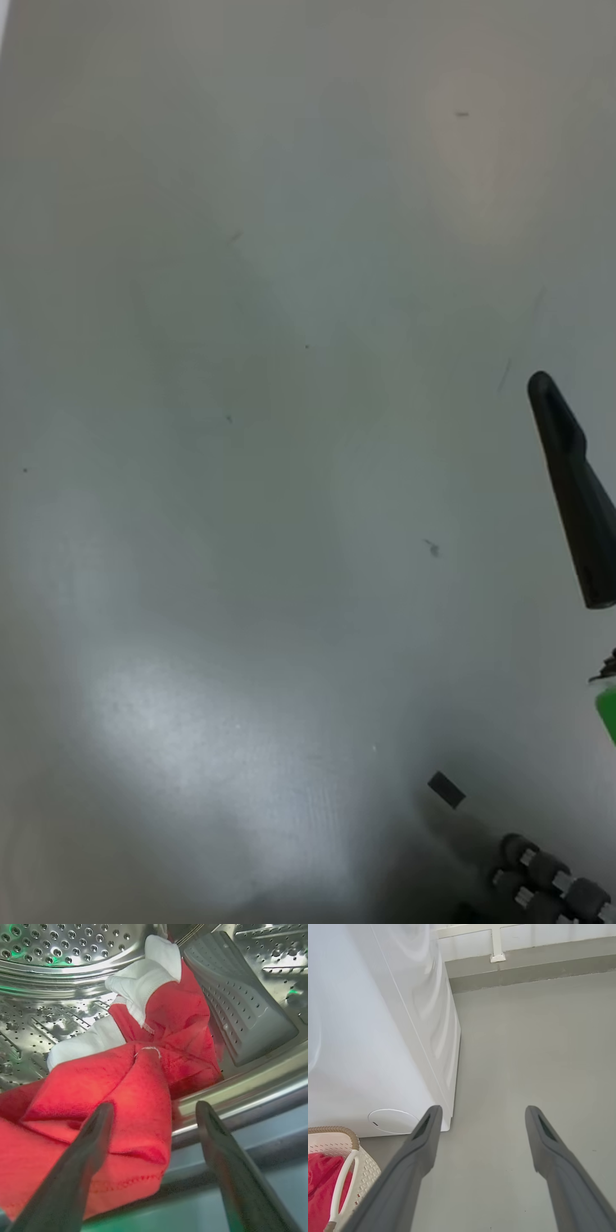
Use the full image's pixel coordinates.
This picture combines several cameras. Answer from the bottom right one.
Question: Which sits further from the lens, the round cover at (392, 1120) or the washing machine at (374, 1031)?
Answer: round cover

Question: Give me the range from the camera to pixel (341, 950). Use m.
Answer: 0.238

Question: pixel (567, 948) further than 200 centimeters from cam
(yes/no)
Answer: no

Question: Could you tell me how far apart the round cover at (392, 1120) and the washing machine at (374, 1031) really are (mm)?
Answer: 230

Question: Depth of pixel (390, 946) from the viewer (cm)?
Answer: 29.3

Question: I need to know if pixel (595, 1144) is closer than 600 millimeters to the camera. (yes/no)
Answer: yes

